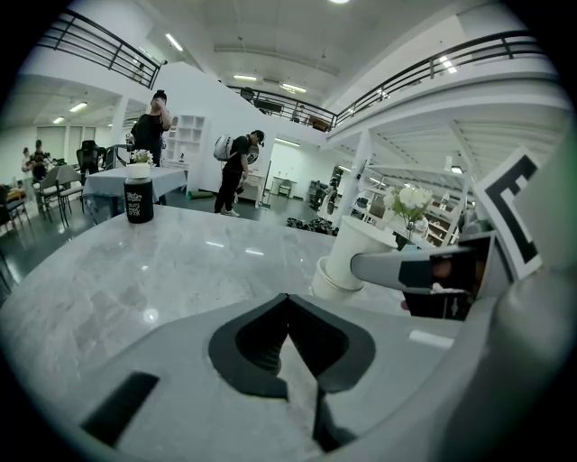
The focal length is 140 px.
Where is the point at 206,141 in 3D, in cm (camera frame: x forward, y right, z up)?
(258.3, -189.7, 200.9)

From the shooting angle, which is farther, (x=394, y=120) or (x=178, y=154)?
(x=178, y=154)

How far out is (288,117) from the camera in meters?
3.959

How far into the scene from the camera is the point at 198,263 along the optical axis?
0.762 feet

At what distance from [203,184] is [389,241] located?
12.221 ft

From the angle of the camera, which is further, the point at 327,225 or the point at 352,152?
the point at 352,152

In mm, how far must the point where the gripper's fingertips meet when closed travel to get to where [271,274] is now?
169

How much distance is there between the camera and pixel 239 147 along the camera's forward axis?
5.603ft

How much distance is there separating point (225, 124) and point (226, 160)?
1.695 metres

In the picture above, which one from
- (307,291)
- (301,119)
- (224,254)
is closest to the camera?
(307,291)

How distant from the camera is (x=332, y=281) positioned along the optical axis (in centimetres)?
15.6

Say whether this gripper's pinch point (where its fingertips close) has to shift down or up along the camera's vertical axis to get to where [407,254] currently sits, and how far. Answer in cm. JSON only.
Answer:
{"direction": "up", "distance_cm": 3.2}

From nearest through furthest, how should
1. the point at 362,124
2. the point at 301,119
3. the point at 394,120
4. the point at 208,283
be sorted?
the point at 208,283 → the point at 394,120 → the point at 362,124 → the point at 301,119

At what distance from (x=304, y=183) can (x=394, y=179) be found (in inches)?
128.44

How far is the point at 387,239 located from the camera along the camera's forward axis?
130mm

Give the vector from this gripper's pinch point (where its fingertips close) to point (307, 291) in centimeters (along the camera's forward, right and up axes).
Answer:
(13.6, 2.9, -7.1)

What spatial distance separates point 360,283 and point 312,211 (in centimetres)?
432.3

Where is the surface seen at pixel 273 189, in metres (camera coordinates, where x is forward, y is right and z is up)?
(5.006, -0.558, 1.448)

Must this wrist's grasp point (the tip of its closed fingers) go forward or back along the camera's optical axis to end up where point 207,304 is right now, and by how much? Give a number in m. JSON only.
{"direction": "forward", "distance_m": 0.056}

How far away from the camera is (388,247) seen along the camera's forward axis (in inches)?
4.71

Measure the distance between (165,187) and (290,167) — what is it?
4.538m

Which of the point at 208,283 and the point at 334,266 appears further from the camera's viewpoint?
the point at 208,283

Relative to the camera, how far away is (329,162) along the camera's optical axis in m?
4.845

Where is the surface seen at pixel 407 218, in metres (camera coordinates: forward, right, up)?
(0.360, 0.389, 0.028)

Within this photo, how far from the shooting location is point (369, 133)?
224.6 centimetres

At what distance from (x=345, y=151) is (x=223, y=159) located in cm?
433.8

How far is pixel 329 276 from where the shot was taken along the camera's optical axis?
6.42 inches
